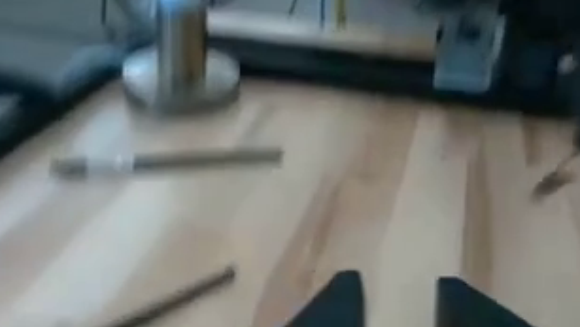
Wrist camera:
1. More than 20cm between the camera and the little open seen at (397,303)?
yes
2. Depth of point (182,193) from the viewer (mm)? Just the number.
408
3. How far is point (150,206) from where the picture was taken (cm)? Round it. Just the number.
39
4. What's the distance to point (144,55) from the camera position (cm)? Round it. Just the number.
56
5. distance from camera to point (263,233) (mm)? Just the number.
371
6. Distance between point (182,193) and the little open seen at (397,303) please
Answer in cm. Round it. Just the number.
16
